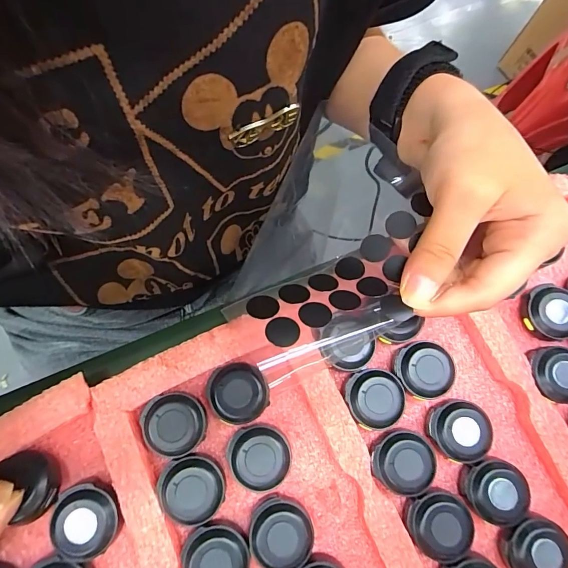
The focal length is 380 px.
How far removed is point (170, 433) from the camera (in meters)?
0.18

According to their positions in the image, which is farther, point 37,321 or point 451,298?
point 37,321

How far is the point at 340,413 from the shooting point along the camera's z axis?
0.19m

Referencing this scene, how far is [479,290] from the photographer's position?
0.502ft

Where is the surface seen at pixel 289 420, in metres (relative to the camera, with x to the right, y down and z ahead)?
(0.003, 0.069, 0.193)

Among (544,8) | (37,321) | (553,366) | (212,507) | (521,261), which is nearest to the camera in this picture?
(521,261)

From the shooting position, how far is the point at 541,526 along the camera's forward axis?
0.596ft

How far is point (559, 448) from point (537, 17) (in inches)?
55.09

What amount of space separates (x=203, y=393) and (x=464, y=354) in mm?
143

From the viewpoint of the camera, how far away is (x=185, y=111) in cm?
15.4

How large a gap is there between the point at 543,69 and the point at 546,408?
89.3 cm

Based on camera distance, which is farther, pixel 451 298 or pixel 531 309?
pixel 531 309

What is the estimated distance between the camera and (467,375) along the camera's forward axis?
0.673 ft

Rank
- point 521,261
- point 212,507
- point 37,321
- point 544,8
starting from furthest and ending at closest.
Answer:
point 544,8 > point 37,321 > point 212,507 > point 521,261

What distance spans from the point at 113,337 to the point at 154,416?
210mm

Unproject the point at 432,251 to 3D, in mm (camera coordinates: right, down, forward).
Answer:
(61, -13, 155)

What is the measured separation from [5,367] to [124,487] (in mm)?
300

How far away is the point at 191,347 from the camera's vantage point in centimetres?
19.1

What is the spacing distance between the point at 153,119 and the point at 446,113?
0.13 m

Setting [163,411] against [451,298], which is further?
[163,411]

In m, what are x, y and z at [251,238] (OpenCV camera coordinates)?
(-0.025, -0.035, 0.289)

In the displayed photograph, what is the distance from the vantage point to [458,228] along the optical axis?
5.90 inches

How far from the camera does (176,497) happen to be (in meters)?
0.17
